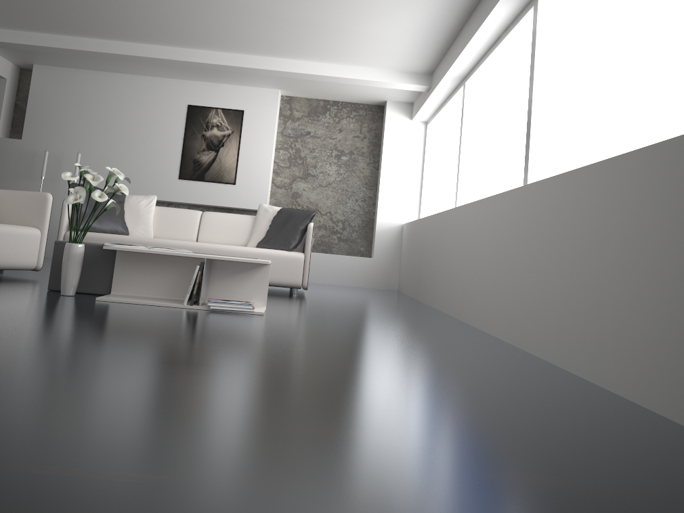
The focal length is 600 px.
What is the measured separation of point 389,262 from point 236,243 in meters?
2.55

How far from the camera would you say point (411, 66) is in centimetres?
632

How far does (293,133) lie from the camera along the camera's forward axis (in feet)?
26.4

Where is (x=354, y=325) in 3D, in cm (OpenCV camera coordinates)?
(7, 39, 349)

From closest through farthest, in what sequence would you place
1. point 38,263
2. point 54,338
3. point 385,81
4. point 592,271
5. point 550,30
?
1. point 54,338
2. point 592,271
3. point 550,30
4. point 38,263
5. point 385,81

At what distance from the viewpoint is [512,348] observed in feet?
10.3

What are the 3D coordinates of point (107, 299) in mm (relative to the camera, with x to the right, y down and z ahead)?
(-1356, 244, 3496)

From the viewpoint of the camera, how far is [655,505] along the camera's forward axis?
1148mm

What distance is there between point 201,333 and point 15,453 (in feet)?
5.14

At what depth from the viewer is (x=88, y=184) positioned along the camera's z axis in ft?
11.9

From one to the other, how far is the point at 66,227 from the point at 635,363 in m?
4.73

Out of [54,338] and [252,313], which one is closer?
[54,338]

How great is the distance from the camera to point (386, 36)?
5.48 metres

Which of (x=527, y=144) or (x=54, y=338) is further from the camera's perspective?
(x=527, y=144)

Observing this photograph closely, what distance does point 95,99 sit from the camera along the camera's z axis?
7.66 meters

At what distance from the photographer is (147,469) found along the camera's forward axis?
1.08m

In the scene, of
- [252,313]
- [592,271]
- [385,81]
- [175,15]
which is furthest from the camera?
[385,81]

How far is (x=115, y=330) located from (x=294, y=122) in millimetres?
5957

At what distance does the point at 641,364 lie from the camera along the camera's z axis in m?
2.03

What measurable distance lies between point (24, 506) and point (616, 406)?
1.72m

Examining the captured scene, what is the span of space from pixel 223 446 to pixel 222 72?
6.66 meters

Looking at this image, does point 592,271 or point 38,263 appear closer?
point 592,271

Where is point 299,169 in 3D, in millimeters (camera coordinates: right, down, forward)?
(-578, -1187, 8065)
